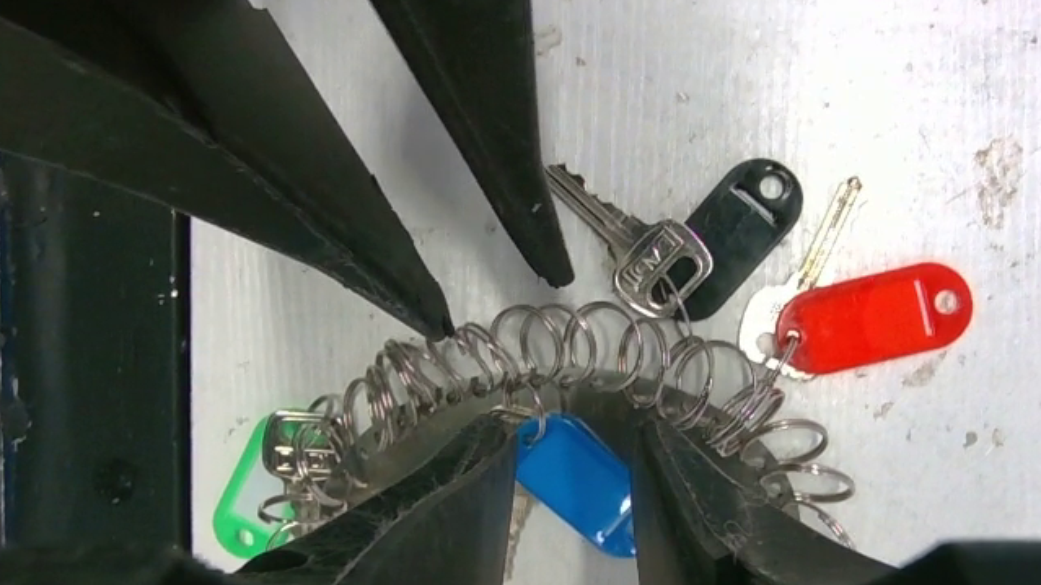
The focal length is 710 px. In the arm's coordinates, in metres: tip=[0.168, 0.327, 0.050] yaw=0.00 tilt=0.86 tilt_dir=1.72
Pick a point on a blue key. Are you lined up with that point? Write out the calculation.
Blue key: at (571, 471)
Spot straight below the gripper: (600, 411)
Offset right in the picture ≈ -0.007 m
Offset up in the picture ≈ -0.016 m
Picture right, in the arm's axes = (cos(yaw), sin(yaw)) = (cos(0.00), sin(0.00)) = (1.000, 0.000)
Picture up, in the arm's axes = (-sin(yaw), cos(yaw)) = (0.000, 1.000)
Move = offset right · picture right + offset up · picture up = -0.007 · (1.000, 0.000) + (-0.016) · (0.000, 1.000) = (-0.007, -0.016) m
Goal = tip + move = (0.168, 0.327) + (-0.007, -0.016) = (0.161, 0.311) m
Distance to move = √((-0.007)² + (-0.016)²) = 0.017 m
Lined up (within 0.02 m)? 0.017 < 0.02, so yes
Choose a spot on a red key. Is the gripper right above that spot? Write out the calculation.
Red key: at (883, 316)
Spot straight below the gripper: (600, 411)
Offset right in the picture ≈ 0.073 m
Offset up in the picture ≈ 0.025 m
Picture right, in the arm's axes = (cos(yaw), sin(yaw)) = (cos(0.00), sin(0.00)) = (1.000, 0.000)
Picture up, in the arm's axes = (-sin(yaw), cos(yaw)) = (0.000, 1.000)
Move = offset right · picture right + offset up · picture up = 0.073 · (1.000, 0.000) + 0.025 · (0.000, 1.000) = (0.073, 0.025) m
Goal = tip + move = (0.168, 0.327) + (0.073, 0.025) = (0.241, 0.352) m
Distance to move = √(0.073² + 0.025²) = 0.077 m
Lined up (within 0.02 m)? 0.077 ≥ 0.02, so no
